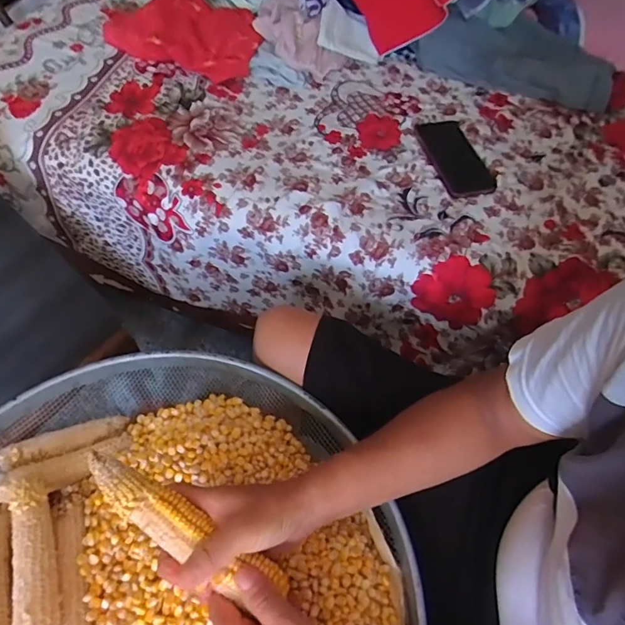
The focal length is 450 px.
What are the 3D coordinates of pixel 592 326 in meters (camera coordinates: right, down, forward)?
(0.191, 0.010, 0.308)

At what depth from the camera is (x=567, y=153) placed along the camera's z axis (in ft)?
2.532

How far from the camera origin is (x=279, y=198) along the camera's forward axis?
64.7 centimetres

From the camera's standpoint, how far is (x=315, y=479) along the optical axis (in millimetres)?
406

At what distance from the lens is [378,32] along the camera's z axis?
2.904 ft

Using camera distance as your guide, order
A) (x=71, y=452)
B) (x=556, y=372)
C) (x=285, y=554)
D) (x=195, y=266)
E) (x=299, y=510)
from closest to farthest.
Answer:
(x=556, y=372)
(x=299, y=510)
(x=285, y=554)
(x=71, y=452)
(x=195, y=266)

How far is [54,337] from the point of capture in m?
0.672

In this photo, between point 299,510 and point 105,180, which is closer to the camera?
point 299,510

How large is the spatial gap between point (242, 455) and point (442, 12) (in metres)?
0.891

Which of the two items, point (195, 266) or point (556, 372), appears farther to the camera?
point (195, 266)

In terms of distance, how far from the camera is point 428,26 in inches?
35.25

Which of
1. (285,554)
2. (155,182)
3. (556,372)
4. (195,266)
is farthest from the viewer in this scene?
(195,266)

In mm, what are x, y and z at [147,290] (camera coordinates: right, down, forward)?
(-321, -42, 872)

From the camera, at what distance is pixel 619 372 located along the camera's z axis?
0.272m

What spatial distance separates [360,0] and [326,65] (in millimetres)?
141

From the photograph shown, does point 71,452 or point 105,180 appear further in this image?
point 105,180

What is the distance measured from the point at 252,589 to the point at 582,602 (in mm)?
234

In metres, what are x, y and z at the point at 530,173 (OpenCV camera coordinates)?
(0.350, -0.223, 0.734)

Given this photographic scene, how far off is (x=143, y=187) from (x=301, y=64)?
1.203 ft

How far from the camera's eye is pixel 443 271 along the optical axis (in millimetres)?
611

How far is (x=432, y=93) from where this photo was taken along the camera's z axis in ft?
2.790

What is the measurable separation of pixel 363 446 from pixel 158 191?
0.472 metres

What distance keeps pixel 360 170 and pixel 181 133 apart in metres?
0.284
